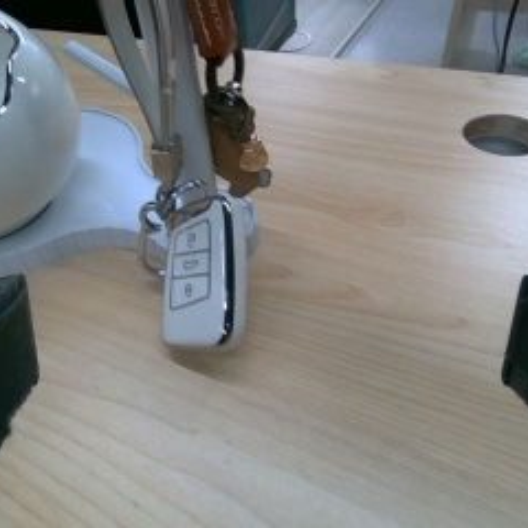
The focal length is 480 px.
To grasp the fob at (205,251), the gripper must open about 3.9 cm.
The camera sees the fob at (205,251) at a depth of 22.1 cm.
